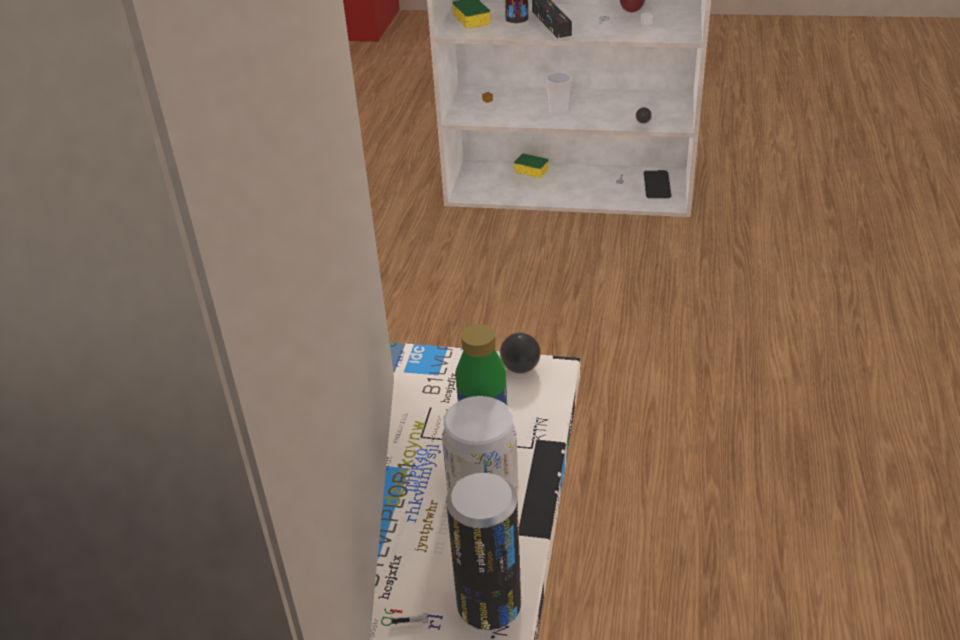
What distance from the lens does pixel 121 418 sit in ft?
1.447

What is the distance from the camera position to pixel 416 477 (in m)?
0.937

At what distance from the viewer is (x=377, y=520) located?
2.869 ft

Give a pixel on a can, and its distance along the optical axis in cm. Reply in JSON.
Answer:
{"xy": [485, 550], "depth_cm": 73.6}

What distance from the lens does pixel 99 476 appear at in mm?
464

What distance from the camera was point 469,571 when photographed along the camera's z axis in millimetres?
755

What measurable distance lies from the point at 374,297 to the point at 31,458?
48.2cm

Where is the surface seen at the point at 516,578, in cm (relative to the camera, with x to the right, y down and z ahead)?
(2.8, 20.2, 77.8)

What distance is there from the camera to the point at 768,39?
370.2cm

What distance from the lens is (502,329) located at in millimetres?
2426

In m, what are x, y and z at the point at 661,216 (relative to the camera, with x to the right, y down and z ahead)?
(0.507, -0.289, 2.788)

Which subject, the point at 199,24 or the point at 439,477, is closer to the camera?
the point at 199,24

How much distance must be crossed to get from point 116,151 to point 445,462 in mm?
561

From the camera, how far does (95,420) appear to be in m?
0.442

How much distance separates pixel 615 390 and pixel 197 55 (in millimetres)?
1898

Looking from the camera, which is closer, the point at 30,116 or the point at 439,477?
the point at 30,116

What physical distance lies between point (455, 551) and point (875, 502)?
1440mm

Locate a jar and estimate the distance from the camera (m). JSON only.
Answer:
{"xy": [479, 440], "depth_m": 0.839}

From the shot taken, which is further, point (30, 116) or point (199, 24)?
point (199, 24)
